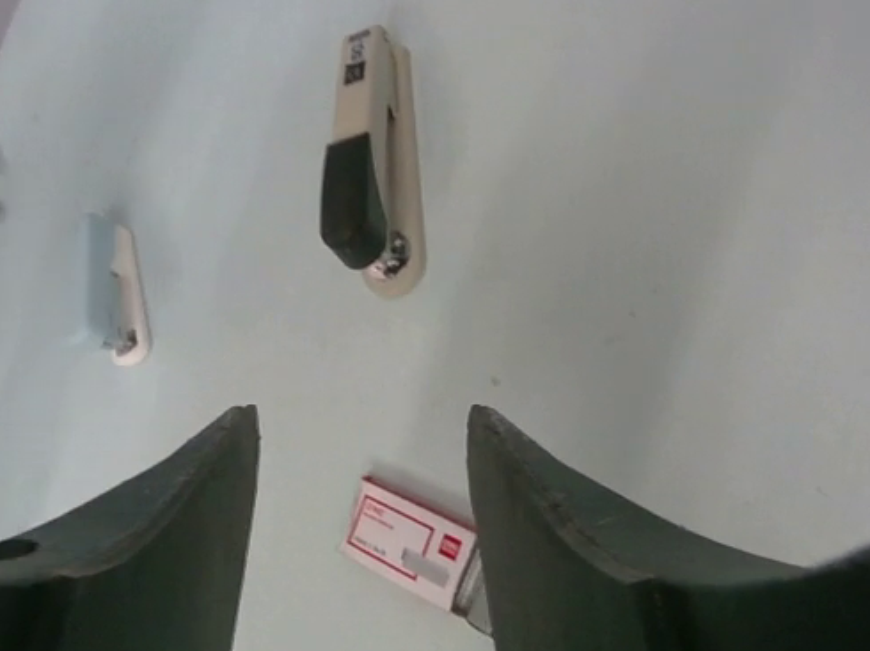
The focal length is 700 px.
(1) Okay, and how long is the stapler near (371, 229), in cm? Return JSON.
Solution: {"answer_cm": 14.6}
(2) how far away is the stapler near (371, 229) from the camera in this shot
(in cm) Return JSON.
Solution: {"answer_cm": 32.8}
